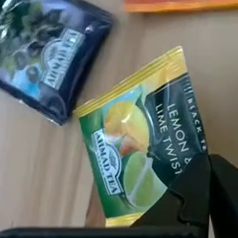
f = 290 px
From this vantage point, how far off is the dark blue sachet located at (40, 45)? Roughly 17.4 cm.
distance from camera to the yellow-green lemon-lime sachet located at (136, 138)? It's about 13.0 cm away.
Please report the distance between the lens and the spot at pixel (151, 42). The depth is 14.7 cm.
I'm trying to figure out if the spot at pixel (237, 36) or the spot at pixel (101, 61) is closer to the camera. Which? The closer one is the spot at pixel (237, 36).
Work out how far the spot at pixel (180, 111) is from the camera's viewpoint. Approximately 11.4 cm.
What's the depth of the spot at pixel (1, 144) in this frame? 18.8 cm, roughly.
